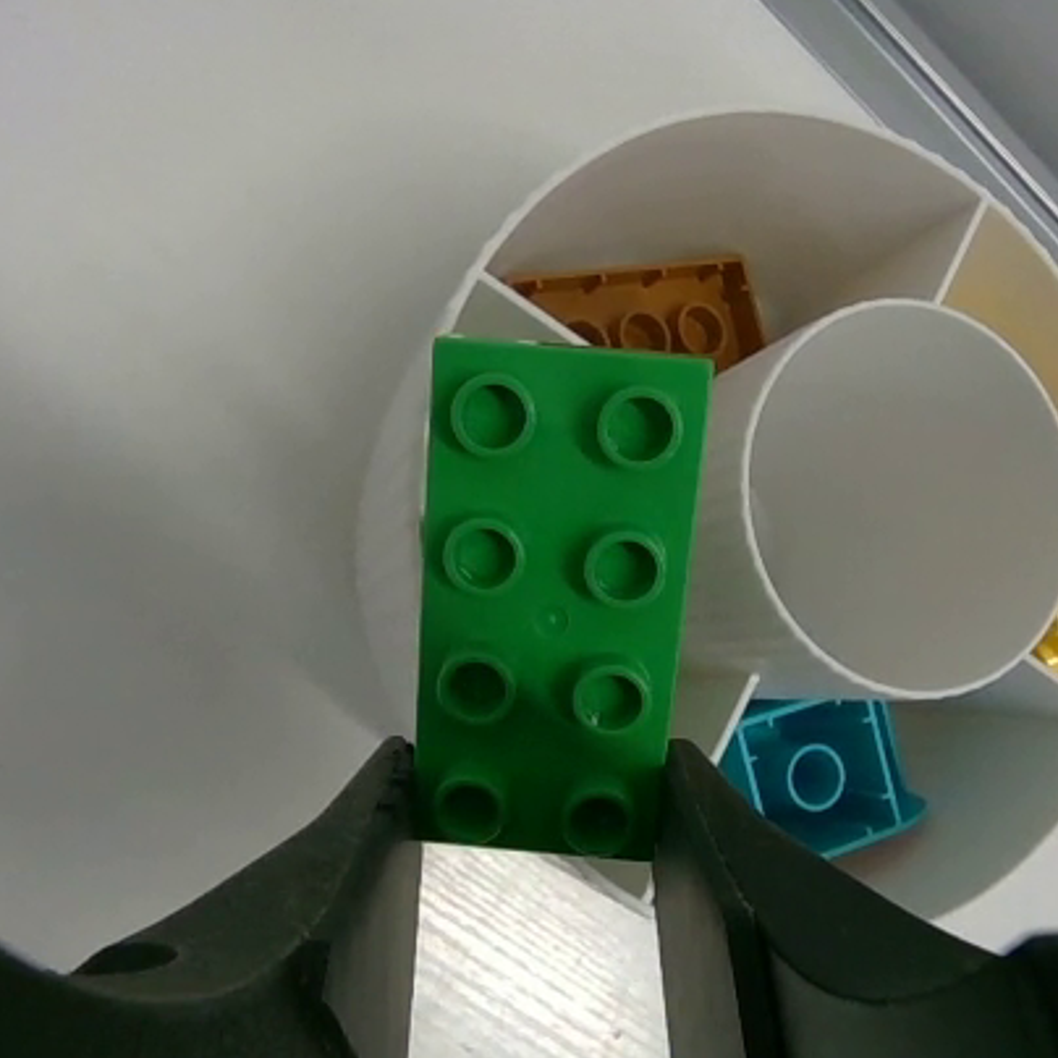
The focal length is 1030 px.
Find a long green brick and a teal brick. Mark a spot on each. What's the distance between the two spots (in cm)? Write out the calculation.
Long green brick: pixel (561, 601), depth ≈ 12.8 cm
Teal brick: pixel (823, 771), depth ≈ 20.8 cm
Difference across the image ≈ 6.3 cm
Depth difference = 20.8 - 12.8 = 8.0 cm
Straight-line distance = sqrt(difference across the image^2 + depth difference^2) = sqrt(6.3^2 + 8.0^2) = 10.2 cm
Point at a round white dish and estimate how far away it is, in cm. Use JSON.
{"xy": [488, 312], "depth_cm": 16.8}
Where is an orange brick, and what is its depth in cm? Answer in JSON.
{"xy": [645, 307], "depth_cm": 23.0}
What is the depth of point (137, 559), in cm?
23.1
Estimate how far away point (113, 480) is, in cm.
23.1
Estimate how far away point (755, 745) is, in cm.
20.5
